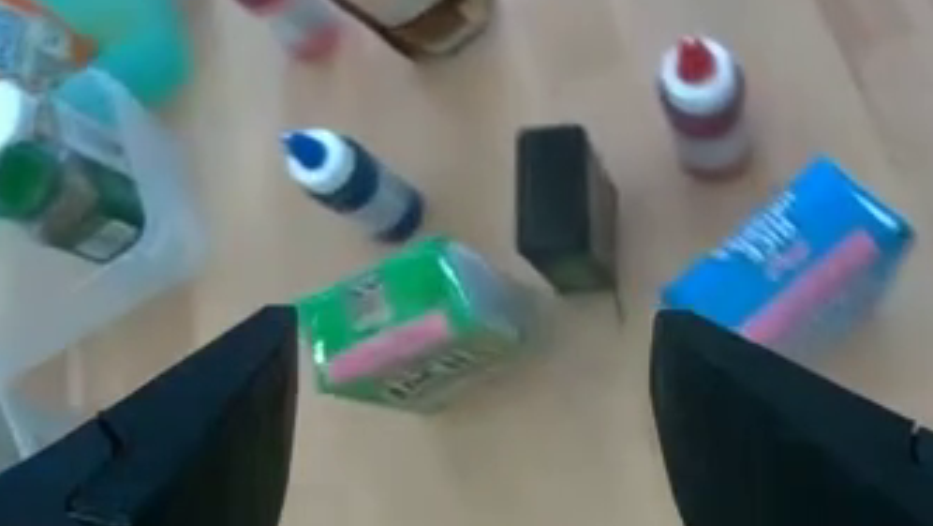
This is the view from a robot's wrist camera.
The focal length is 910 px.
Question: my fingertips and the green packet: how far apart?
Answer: 0.239 metres.

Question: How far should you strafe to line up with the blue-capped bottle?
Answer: Left by 0.031 metres.

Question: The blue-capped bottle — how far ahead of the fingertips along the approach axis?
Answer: 0.304 metres.

